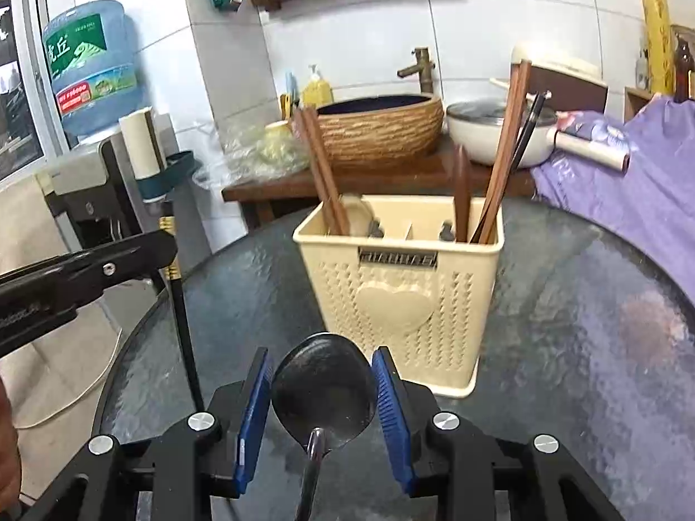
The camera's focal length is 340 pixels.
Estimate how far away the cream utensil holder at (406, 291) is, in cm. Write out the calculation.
Actual size ≈ 13.4 cm
Opposite edges: (305, 267), (489, 304)
Size in pixels = √((489 - 305)² + (304 - 267)²) = 188 px
Depth = focal length · actual size / size in pixels = 340 · 13.4 / 188 = 24.2 cm
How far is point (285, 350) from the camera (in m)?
0.368
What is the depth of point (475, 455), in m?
0.060
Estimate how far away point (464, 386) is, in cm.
26.9
